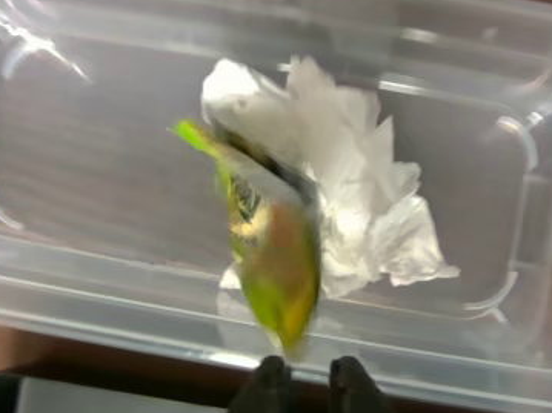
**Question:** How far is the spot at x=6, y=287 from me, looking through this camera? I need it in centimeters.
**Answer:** approximately 27.2 centimeters

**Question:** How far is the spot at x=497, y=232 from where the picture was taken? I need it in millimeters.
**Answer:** approximately 255 millimeters

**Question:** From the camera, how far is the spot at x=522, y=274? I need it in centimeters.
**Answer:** approximately 25.4 centimeters

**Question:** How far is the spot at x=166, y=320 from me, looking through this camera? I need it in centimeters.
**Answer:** approximately 26.6 centimeters

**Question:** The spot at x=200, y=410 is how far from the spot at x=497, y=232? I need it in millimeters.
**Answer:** approximately 182 millimeters

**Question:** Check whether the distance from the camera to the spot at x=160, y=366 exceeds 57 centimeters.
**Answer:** no

